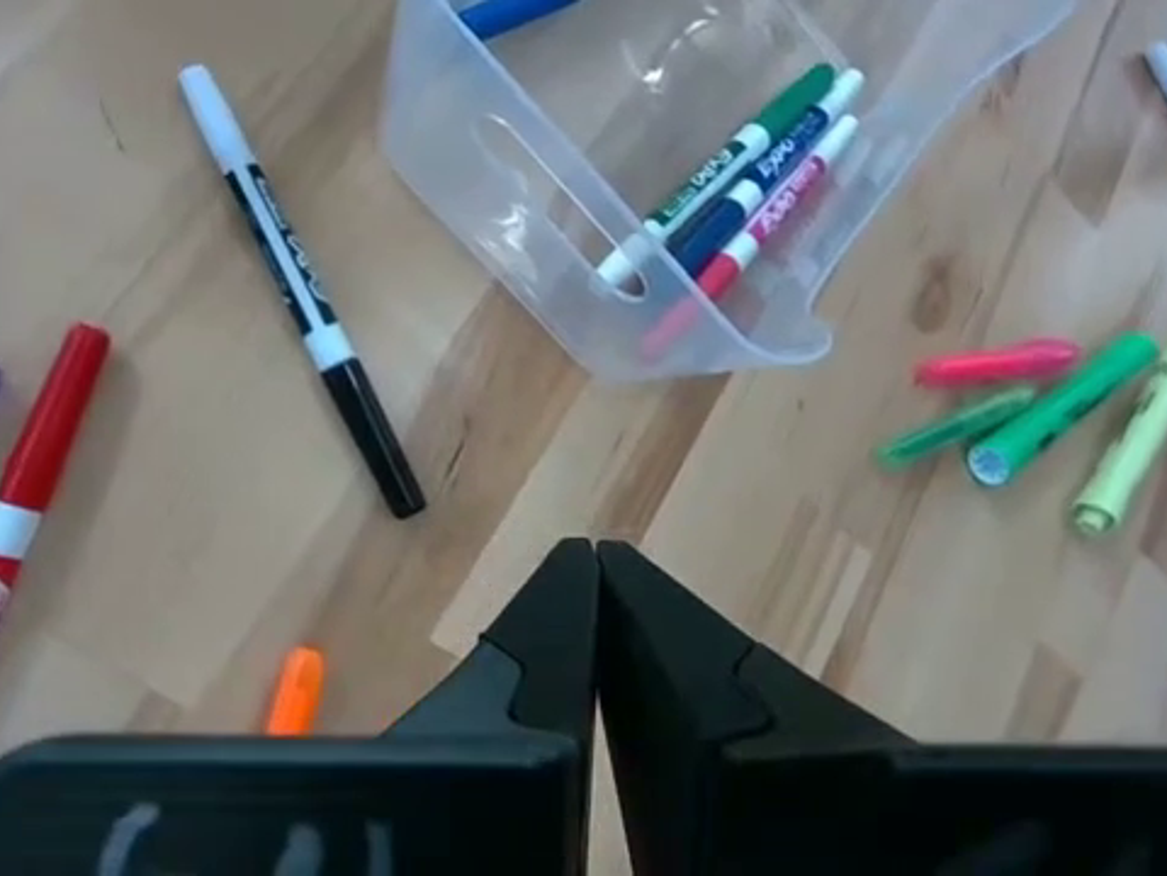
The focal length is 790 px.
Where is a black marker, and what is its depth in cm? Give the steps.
Pixel: (329, 351)
Endpoints: (189, 66), (412, 512)
Span in pixels = √((412 - 189)² + (512 - 66)²) = 499 px
True span ≈ 13.7 cm
Distance from the camera = focal length · true span / span in pixels = 790 · 13.7 / 499 = 21.7 cm
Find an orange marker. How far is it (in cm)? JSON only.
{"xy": [292, 709], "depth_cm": 20.7}
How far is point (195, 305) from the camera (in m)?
0.21
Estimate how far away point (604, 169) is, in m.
0.27
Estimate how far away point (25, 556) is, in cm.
18.8
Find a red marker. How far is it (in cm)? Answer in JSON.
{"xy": [32, 470], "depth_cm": 18.8}
